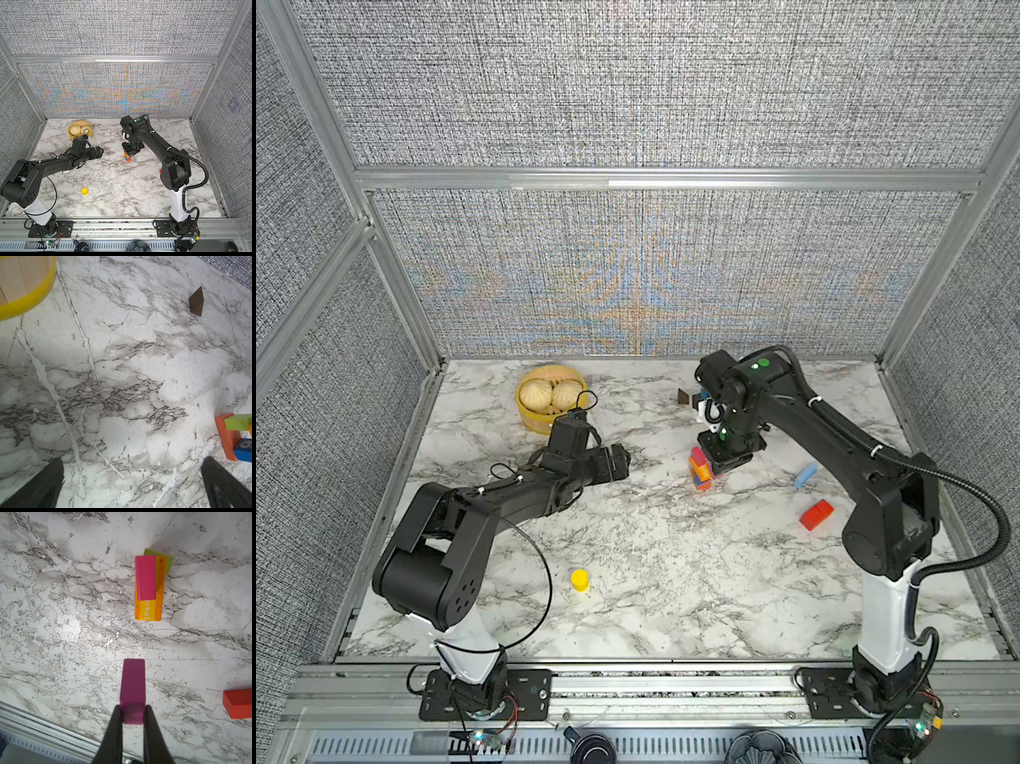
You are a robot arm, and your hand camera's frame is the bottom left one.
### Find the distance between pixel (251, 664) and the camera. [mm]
Roughly 213mm.

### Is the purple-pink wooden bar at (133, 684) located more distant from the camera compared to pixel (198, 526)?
Nope.

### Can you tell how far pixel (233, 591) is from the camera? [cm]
Roughly 17.6cm.

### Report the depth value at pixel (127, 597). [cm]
Roughly 20.0cm.

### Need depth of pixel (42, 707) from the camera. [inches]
Roughly 12.6in.

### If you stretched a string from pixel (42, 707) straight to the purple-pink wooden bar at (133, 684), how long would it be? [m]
Roughly 0.319m.

